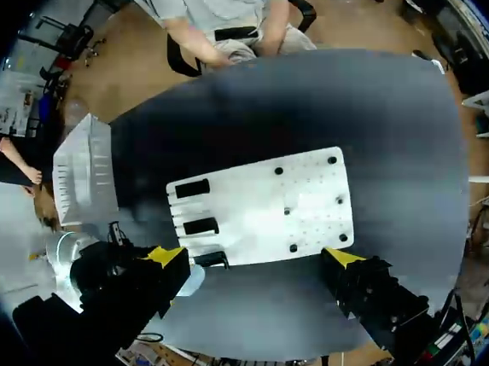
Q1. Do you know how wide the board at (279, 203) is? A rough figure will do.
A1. 16 cm.

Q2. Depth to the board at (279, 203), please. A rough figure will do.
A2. 27 cm.

